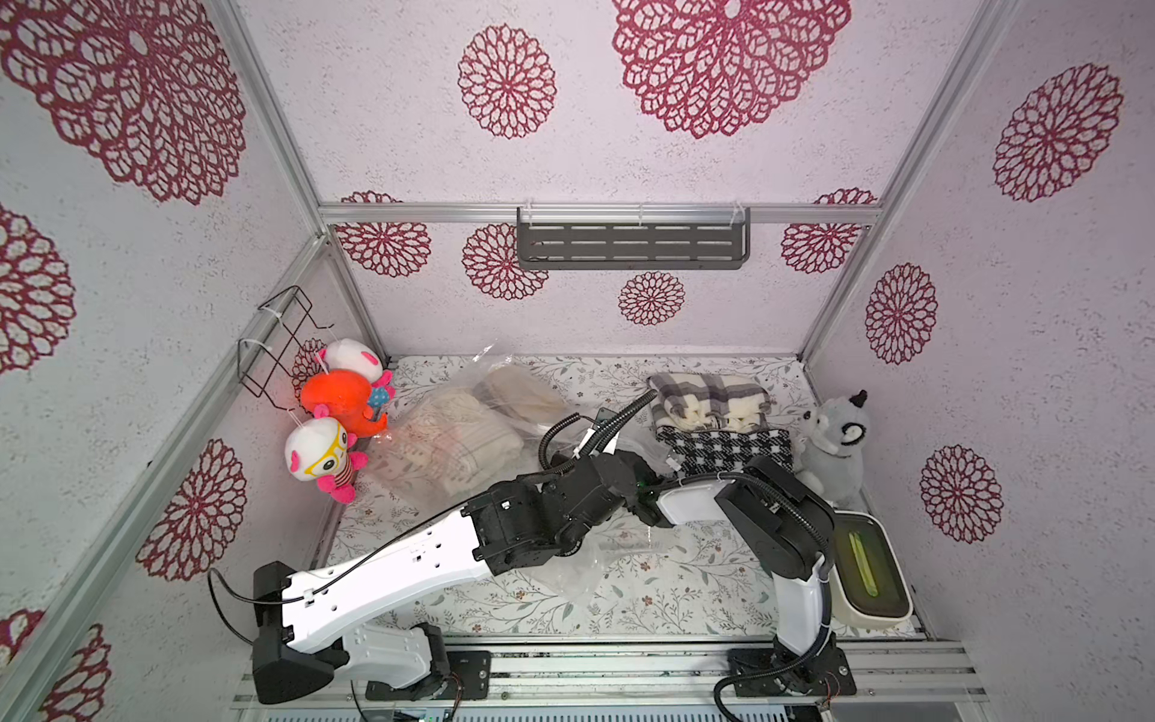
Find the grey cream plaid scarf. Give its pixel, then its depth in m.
(723, 402), 1.059 m
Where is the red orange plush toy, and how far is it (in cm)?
(346, 394), 89.0 cm
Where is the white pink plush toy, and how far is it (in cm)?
(352, 354), 95.8 cm
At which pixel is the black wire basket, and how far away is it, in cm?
(281, 330), 80.6 cm
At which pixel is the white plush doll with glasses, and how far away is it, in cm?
(316, 449), 81.1 cm
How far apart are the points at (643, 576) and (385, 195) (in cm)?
93.2
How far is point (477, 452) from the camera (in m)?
0.93
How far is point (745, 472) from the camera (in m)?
0.59
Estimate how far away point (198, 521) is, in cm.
67.2
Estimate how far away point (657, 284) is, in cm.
111.7
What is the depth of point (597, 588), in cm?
84.9
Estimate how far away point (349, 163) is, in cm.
87.9
